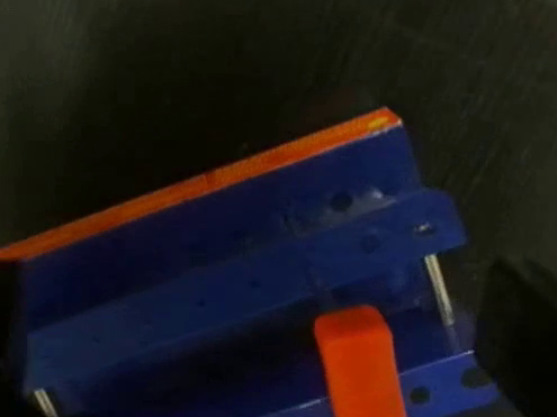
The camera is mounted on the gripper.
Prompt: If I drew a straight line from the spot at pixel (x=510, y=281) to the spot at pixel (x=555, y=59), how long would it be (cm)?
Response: ~27.4 centimeters

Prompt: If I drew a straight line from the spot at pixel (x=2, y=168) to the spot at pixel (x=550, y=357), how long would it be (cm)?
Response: ~24.0 centimeters

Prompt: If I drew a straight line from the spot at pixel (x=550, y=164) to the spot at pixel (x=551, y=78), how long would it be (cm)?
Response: ~4.0 centimeters

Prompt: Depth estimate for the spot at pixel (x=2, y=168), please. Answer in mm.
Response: Roughly 319 millimeters.

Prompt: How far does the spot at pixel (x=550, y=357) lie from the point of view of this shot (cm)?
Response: 13.7 centimeters or so.

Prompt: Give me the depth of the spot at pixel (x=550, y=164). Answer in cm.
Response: It's roughly 41.3 centimeters from the lens.

